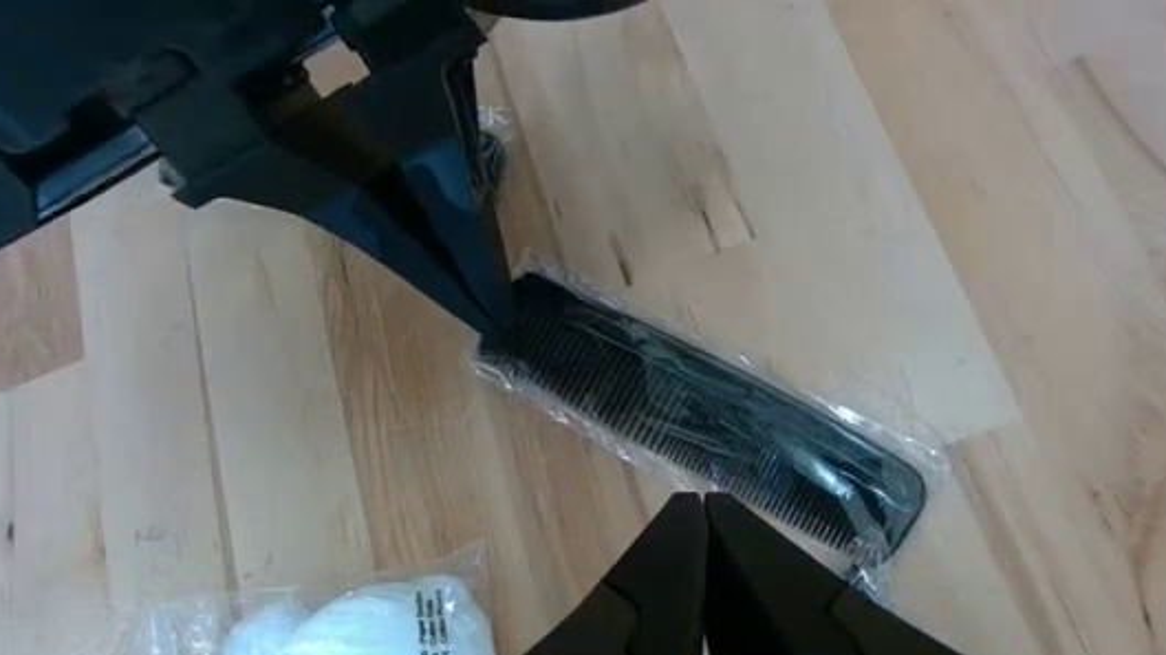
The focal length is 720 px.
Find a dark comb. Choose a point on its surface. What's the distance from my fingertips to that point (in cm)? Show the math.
Where the fingertips would meet: at (705, 523), depth: about 10.9 cm
Dark comb: at (682, 406), depth: about 19.3 cm
Forward = object depth - fingertip depth = 19.3 - 10.9 = 8.4 cm
Right of the fingertips: about 0.2 cm
Down from the fingertips: about -1.7 cm
Total distance = sqrt(forward^2 + right^2 + down^2) = sqrt(8.4^2 + 0.2^2 + (-1.7)^2) = 8.6 cm
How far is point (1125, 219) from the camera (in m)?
0.18
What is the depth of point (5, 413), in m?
0.24
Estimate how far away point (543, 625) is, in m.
0.19
